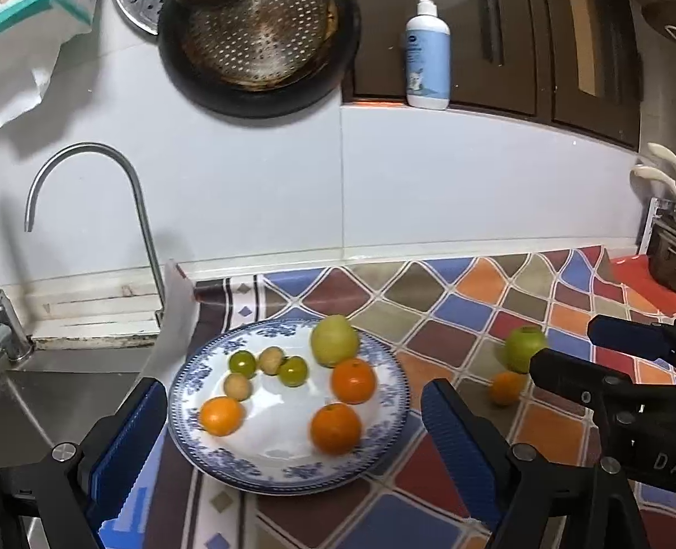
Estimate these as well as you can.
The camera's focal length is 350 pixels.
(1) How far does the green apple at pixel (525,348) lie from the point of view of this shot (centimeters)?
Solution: 30.8
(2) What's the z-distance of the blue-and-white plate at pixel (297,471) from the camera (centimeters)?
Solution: 22.2
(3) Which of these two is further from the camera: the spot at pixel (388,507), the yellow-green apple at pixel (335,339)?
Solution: yellow-green apple at pixel (335,339)
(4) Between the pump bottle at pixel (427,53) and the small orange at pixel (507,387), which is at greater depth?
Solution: pump bottle
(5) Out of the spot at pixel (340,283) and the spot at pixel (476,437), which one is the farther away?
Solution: spot at pixel (340,283)
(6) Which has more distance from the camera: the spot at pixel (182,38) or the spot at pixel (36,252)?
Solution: spot at pixel (36,252)
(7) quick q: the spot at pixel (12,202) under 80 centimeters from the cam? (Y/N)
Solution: Y
